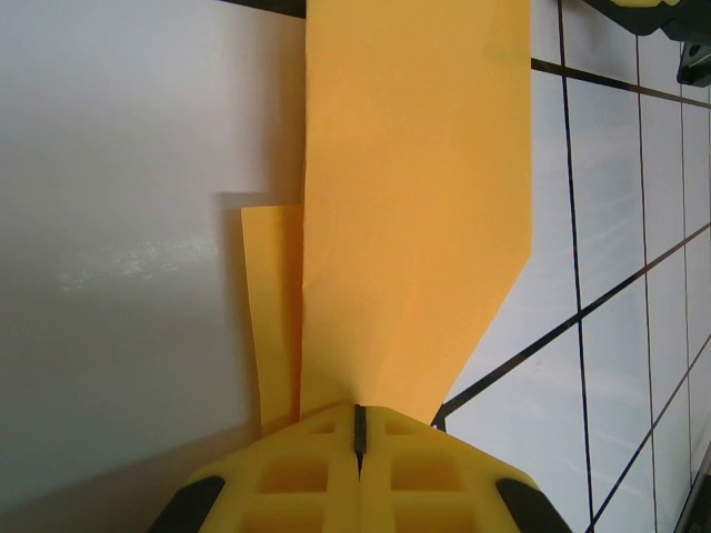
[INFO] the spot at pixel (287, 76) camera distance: 8.6cm
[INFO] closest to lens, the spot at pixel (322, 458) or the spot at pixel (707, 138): the spot at pixel (322, 458)
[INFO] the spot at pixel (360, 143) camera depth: 9.6cm
